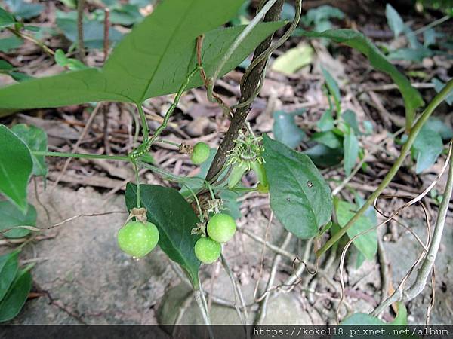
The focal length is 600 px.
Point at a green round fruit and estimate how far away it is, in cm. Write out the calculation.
Position in the image: (137, 238)
Edges: (118, 242), (158, 234)
Size in pixels = sqrt((158 - 118)^2 + (242 - 234)^2) = 41 px
True size ≈ 1.1 cm
Depth = focal length * true size / size in pixels = 600 * 1.1 / 41 = 16.1 cm
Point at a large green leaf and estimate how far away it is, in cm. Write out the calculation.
Position in the image: (376, 62)
Edges: (329, 29), (421, 105)
Size in pixels = sqrt((421 - 329)^2 + (105 - 29)^2) = 119 px
True size ≈ 3.7 cm
Depth = focal length * true size / size in pixels = 600 * 3.7 / 119 = 18.7 cm
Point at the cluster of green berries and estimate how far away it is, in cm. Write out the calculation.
Position in the image: (215, 237)
Edges: (201, 261), (229, 215)
Size in pixels = sqrt((229 - 201)^2 + (261 - 215)^2) = 54 px
True size ≈ 1.6 cm
Depth = focal length * true size / size in pixels = 600 * 1.6 / 54 = 17.8 cm
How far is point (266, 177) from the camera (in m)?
0.19
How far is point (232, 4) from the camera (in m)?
0.14
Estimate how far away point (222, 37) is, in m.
0.16
